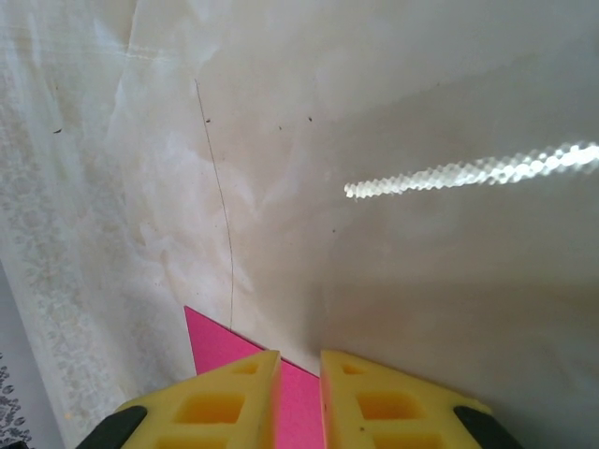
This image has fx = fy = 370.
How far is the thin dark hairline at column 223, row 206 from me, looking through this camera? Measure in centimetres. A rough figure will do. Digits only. 11
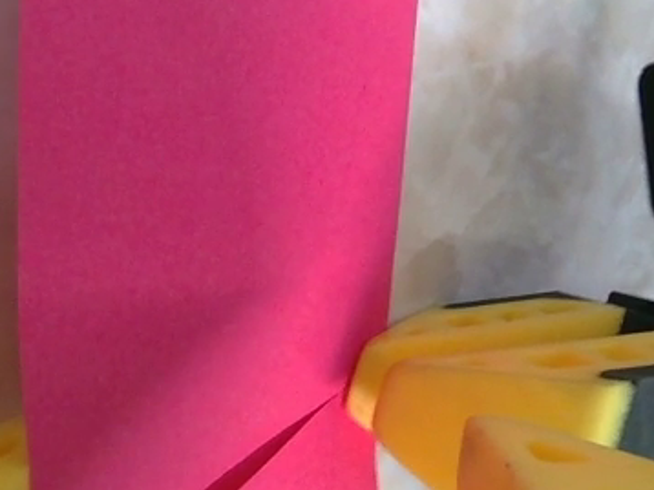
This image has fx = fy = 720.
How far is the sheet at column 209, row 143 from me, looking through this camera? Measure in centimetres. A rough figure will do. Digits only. 10
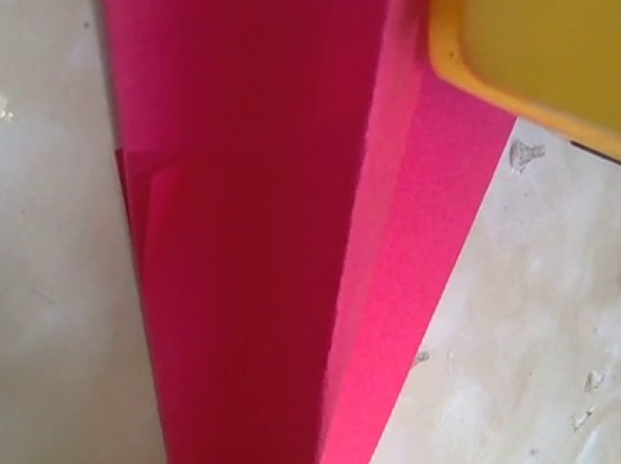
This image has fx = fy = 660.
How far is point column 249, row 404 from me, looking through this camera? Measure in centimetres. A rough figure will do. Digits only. 9
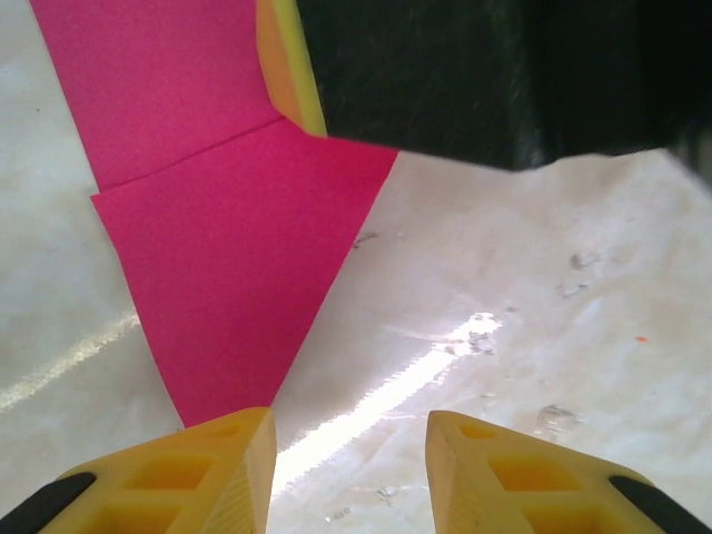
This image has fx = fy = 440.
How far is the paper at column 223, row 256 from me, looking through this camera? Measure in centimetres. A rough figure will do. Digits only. 12
